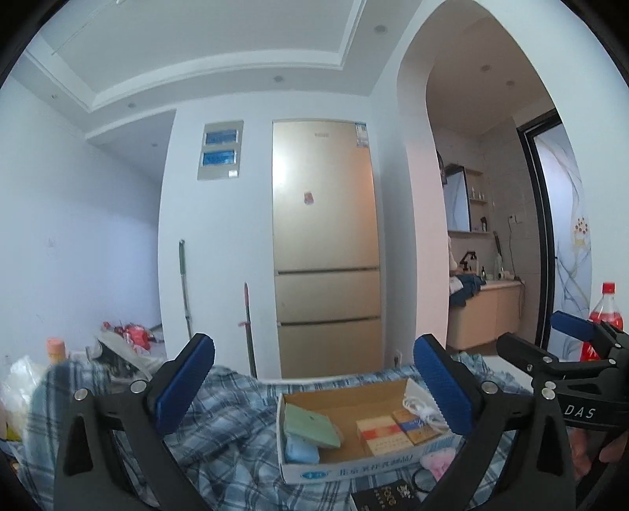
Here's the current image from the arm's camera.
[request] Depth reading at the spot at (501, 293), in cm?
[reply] About 132 cm
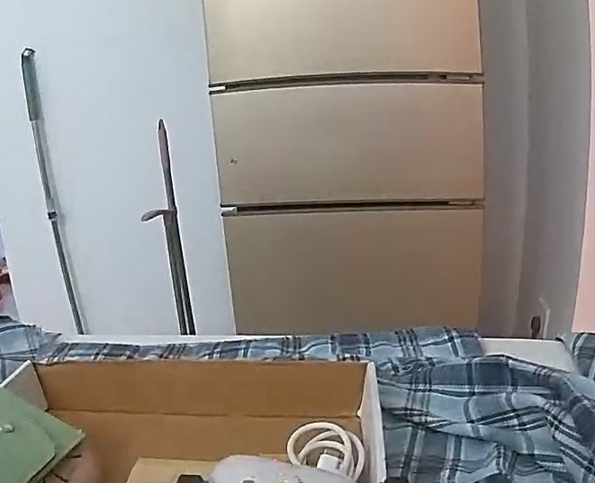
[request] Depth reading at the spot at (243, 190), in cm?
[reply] About 109 cm
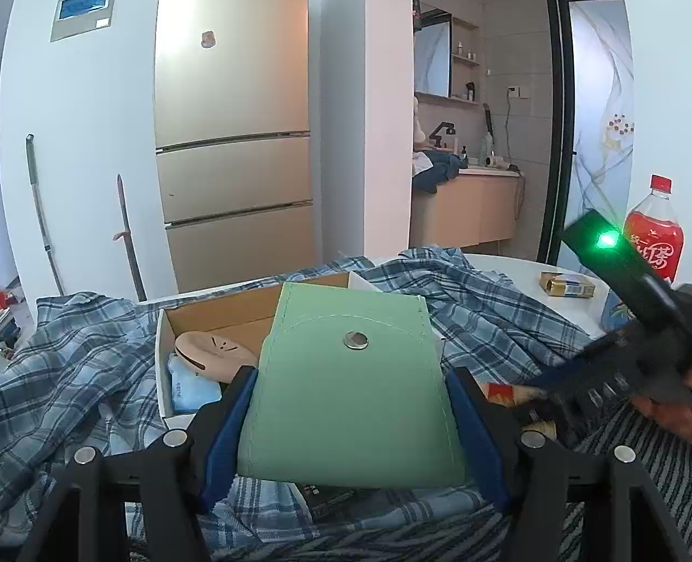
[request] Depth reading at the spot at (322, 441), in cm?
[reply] About 9 cm
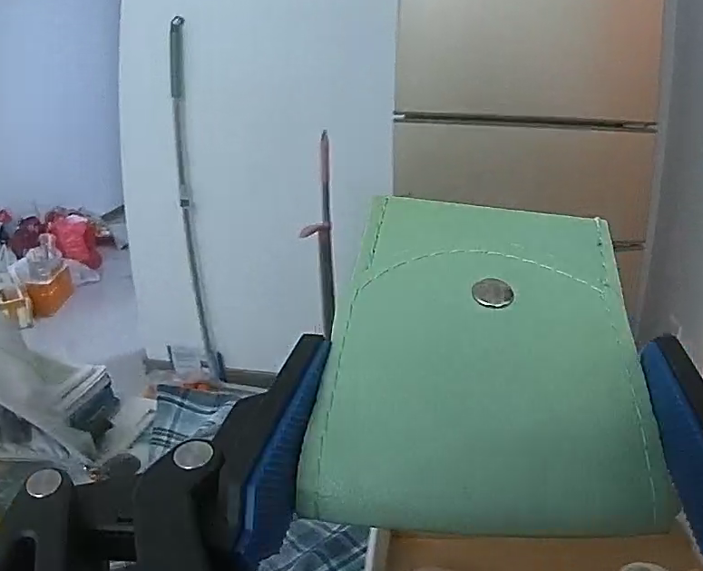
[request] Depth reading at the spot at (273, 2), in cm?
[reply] About 144 cm
